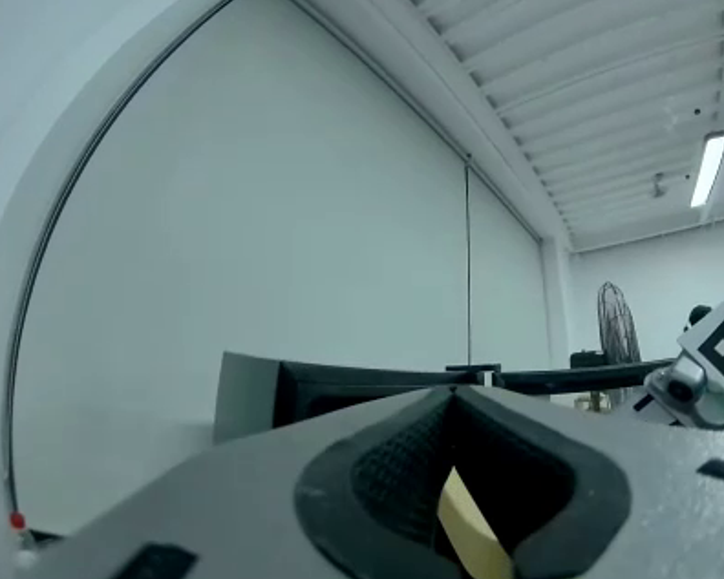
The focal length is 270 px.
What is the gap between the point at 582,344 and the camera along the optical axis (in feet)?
9.701

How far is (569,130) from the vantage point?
66.65 inches

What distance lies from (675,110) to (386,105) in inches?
97.00

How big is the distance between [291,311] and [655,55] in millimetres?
2752

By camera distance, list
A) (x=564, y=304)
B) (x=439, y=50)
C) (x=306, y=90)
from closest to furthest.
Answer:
(x=306, y=90), (x=439, y=50), (x=564, y=304)

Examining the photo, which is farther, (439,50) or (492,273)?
(492,273)

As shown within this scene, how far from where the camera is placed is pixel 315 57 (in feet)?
3.700

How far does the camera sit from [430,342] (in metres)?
1.379

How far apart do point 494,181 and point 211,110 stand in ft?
7.198

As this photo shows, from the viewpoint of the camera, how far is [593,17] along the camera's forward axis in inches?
31.73

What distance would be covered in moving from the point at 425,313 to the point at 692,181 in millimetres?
3577

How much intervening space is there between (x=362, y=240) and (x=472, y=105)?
1.397 metres

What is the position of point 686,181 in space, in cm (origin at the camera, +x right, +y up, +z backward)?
(358.3, 116.1, -157.2)

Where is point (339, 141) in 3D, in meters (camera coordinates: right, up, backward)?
(-0.131, 0.670, -1.186)

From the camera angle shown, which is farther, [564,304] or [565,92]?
[564,304]

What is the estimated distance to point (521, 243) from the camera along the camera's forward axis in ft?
8.147

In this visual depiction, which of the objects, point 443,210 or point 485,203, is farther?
point 485,203

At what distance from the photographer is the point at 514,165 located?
2.033m

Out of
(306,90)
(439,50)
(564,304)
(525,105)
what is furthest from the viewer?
(564,304)

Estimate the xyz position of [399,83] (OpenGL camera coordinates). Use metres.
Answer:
(0.167, 1.298, -1.461)

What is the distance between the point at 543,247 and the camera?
2869 millimetres

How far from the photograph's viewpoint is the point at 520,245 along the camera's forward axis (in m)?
2.426

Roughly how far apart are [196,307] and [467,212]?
5.611 feet
